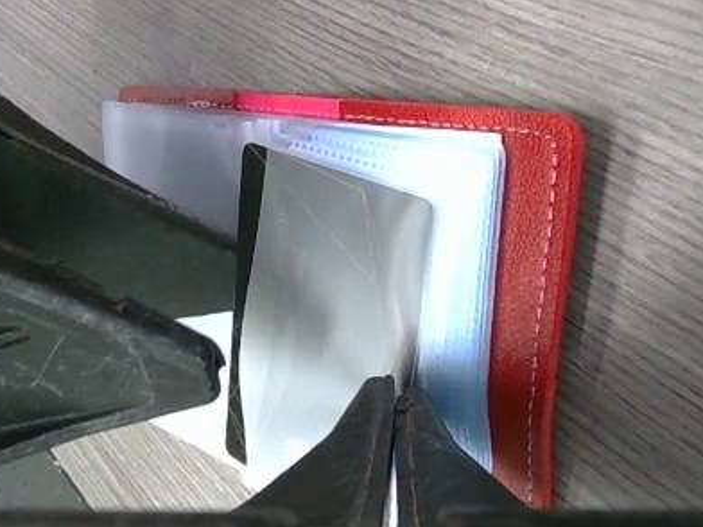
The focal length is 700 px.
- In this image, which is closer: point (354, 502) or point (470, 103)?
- point (354, 502)
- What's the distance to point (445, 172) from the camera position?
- 13.4cm
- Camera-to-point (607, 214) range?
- 11.9cm
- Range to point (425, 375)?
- 14.3cm
